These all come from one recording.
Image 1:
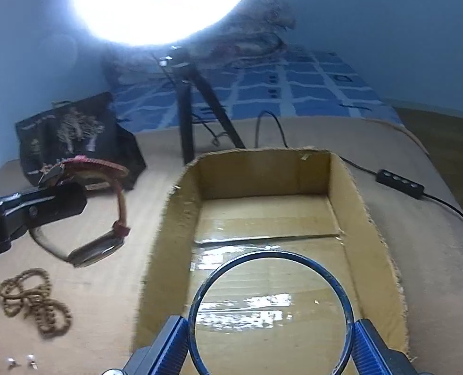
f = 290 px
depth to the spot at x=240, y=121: 579 mm.
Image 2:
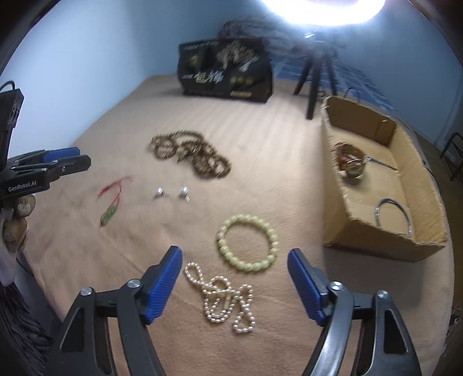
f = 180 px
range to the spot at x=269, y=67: 297 mm.
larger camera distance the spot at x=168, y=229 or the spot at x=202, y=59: The spot at x=202, y=59.
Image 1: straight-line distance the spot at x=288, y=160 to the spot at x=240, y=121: 268 mm.
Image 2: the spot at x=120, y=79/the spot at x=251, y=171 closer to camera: The spot at x=251, y=171.
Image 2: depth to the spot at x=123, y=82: 448 mm.
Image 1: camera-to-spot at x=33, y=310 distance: 263 mm.
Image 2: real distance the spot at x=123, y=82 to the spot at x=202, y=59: 360 mm.
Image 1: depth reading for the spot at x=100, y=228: 365 mm.
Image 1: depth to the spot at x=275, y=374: 179 mm.
